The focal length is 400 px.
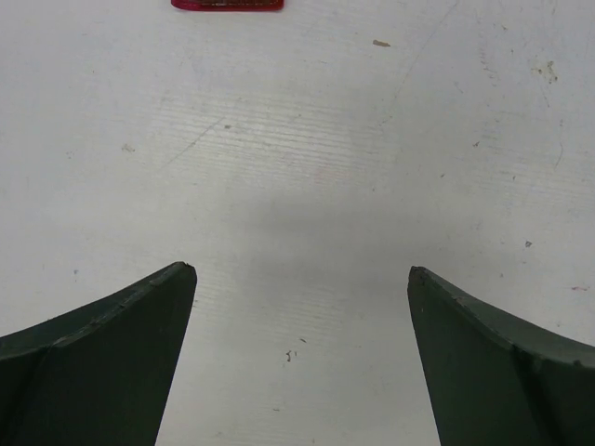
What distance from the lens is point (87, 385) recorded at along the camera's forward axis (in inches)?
3.27

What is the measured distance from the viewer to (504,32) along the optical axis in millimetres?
285

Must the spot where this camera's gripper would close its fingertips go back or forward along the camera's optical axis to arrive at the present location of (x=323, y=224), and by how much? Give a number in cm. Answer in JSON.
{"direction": "forward", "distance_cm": 14.8}

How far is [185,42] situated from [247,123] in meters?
0.07

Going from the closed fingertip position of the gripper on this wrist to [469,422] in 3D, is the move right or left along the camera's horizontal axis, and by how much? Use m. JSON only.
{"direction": "right", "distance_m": 0.038}

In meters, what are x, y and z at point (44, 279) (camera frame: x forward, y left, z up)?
(0.299, 0.186, -0.041)

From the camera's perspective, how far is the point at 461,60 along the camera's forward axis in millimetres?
287

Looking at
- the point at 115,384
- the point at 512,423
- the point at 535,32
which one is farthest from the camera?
the point at 535,32

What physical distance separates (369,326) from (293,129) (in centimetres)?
15.8

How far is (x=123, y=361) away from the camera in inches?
3.84

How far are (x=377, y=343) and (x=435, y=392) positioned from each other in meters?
0.20

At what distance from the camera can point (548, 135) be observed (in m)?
0.29

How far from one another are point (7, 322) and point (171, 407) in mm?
136

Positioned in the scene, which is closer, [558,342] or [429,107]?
[558,342]

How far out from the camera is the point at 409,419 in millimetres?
311

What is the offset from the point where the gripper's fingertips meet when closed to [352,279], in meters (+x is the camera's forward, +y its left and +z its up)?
(0.152, -0.041, -0.023)

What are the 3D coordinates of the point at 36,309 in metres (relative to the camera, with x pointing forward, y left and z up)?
(0.301, 0.192, -0.064)

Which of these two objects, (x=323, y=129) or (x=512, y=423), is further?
(x=323, y=129)

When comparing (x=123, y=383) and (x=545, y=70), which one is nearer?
(x=123, y=383)

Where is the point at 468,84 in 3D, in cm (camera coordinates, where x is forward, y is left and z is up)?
(28.8, -12.5, 10.1)

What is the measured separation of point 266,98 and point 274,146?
3.4 cm

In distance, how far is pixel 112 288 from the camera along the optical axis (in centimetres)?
30.0

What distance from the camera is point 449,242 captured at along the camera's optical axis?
0.980ft

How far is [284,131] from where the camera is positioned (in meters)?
0.29

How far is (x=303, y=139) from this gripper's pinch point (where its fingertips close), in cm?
16.2

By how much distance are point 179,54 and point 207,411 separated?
10.43 inches

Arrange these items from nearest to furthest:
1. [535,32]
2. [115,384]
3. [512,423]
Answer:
[512,423], [115,384], [535,32]
